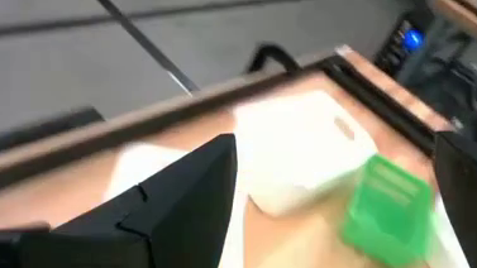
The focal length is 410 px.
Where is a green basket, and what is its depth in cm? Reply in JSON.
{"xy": [382, 234], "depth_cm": 52.5}
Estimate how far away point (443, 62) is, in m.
2.993
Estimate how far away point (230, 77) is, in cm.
219.8
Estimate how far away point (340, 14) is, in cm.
362.1
